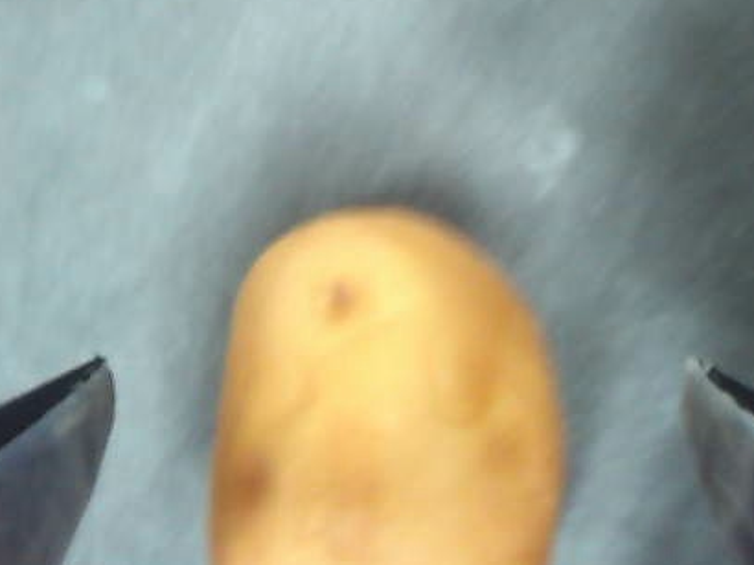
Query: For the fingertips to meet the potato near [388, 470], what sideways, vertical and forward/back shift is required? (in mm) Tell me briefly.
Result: Estimate: 5 mm left, 7 mm down and 3 mm back.
